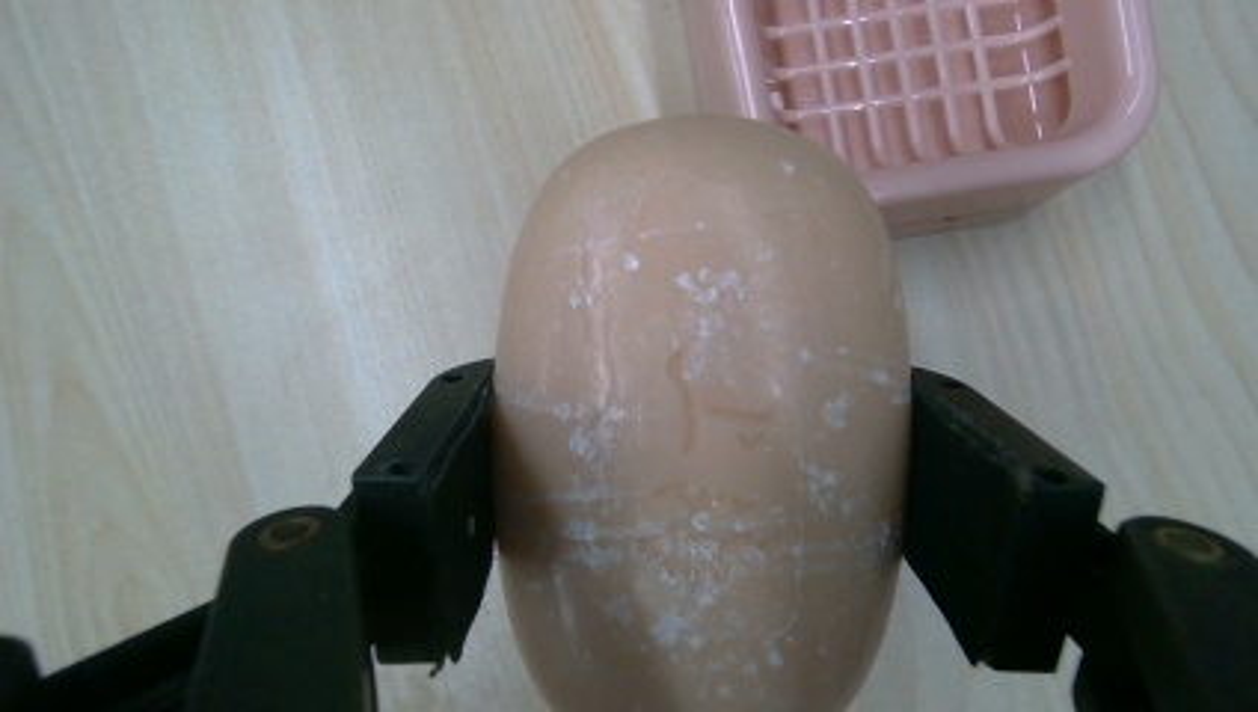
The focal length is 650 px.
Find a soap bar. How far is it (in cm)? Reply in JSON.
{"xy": [701, 375], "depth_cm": 6.7}
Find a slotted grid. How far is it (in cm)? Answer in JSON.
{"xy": [909, 81], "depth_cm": 13.9}
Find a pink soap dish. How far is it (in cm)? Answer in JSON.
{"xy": [977, 99], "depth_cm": 14.0}
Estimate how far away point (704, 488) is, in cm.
6.8
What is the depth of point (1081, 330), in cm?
15.6
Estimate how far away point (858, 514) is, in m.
0.071
